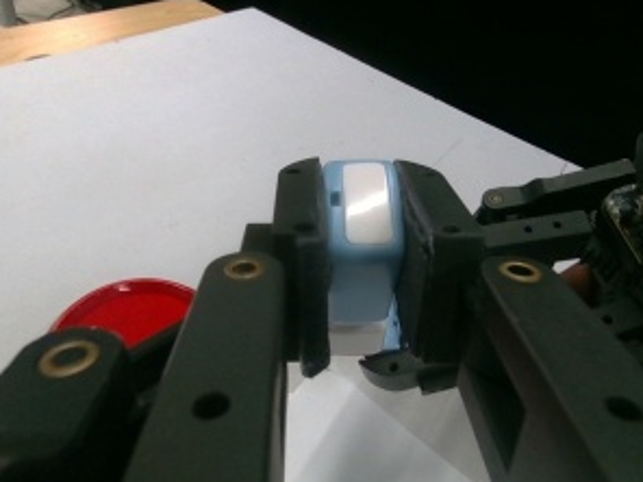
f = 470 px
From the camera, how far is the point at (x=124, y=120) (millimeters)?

Estimated at 336 millimeters.

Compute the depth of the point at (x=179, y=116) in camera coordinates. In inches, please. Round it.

I'd estimate 14 inches.

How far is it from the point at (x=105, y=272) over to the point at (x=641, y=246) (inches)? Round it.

They're about 9 inches apart.

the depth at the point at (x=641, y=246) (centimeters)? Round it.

Around 15 centimeters.

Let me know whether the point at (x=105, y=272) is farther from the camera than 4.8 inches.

yes

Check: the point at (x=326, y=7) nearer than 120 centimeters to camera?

yes

